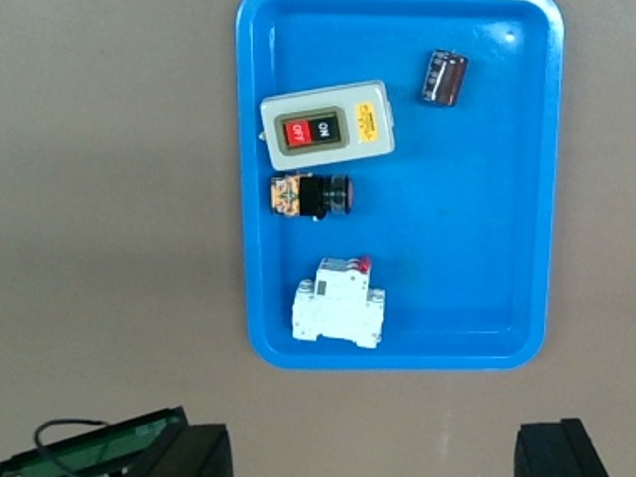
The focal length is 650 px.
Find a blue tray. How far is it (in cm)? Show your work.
Pixel: (449, 220)
Endpoints: (242, 173), (555, 179)
Span in the image = √((555 − 242)² + (179 − 173)²) = 313 px
True span ≈ 26.2 cm
Depth = focal length × true span ÷ span in the image = 650 × 26.2 ÷ 313 = 54.4 cm
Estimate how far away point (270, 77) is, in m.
0.54
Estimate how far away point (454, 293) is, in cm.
60.0
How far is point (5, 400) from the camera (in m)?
0.61
